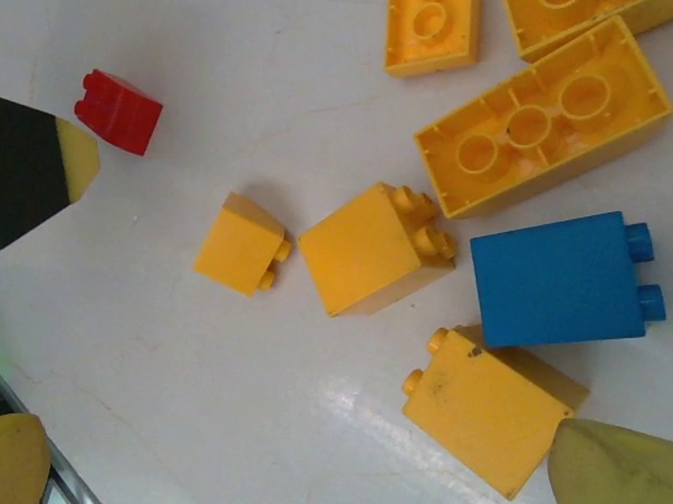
### Someone behind the camera has a finger on the small orange-yellow lego at (244, 246). Should I tell them to slide it left or right to reach the blue lego at (558, 283)?
Right.

### A shout from the camera bounces off each object. Which of the blue lego at (558, 283) or the small orange-yellow lego at (244, 246) sends its echo back quicker?
The blue lego.

### If a sheet were pulled sideways across the picture so it covered the yellow brick at (376, 250) before the small orange-yellow lego at (244, 246), which side would it come from, right or left?
Right.

### Someone told to hand over the left one of the yellow brick at (376, 250) and the blue lego at (558, 283), as seen in this photo, gives the yellow brick at (376, 250). Was that wrong?
No.

### Dragging both straight at the camera, does the blue lego at (558, 283) reach it before the small orange-yellow lego at (244, 246)?
Yes.

